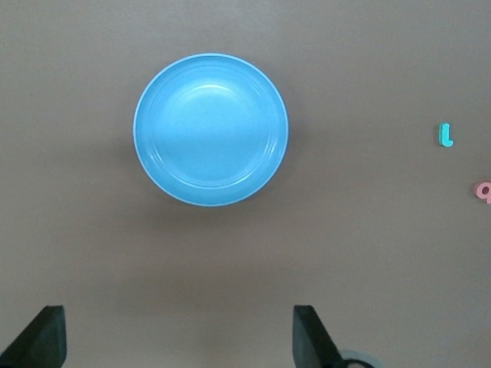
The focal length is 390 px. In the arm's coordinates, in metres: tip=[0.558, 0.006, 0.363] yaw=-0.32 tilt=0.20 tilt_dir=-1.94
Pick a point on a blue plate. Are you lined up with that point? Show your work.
Blue plate: at (212, 123)
Spot straight below the gripper: (199, 137)
Gap right in the picture ≈ 0.018 m
Gap up in the picture ≈ 0.020 m
Picture right, in the arm's axes = (cos(yaw), sin(yaw)) = (cos(-0.32), sin(-0.32)) = (0.949, -0.315)
Picture up, in the arm's axes = (-sin(yaw), cos(yaw)) = (0.315, 0.949)
Move = gap right × picture right + gap up × picture up = 0.018 × (0.949, -0.315) + 0.020 × (0.315, 0.949) = (0.023, 0.013) m
New position = tip + move = (0.558, 0.006) + (0.023, 0.013) = (0.581, 0.019) m
Distance to move = √(0.023² + 0.013²) = 0.026 m
Lined up (within 0.02 m)? 0.026 ≥ 0.02, so no
